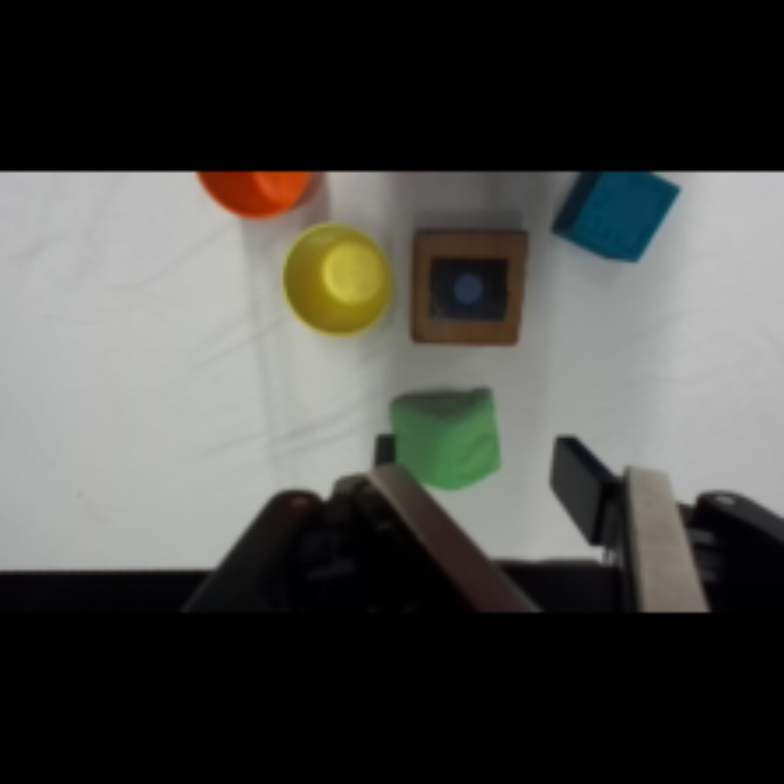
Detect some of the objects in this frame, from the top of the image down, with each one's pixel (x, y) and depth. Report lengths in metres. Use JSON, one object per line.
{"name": "blue cube", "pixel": [614, 215], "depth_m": 0.299}
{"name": "brown wooden box", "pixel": [512, 246], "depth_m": 0.321}
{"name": "yellow cup", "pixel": [337, 281], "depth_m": 0.369}
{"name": "green block", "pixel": [449, 442], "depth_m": 0.380}

